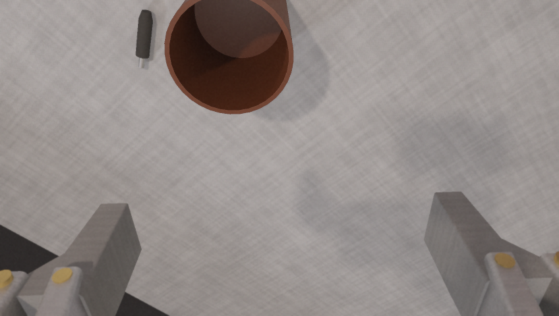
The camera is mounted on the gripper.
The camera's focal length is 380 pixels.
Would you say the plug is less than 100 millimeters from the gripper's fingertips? no
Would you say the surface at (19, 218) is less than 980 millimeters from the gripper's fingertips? yes
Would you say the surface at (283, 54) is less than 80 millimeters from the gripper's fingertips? no
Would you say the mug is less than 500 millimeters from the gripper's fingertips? yes
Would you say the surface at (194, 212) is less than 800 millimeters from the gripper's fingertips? yes
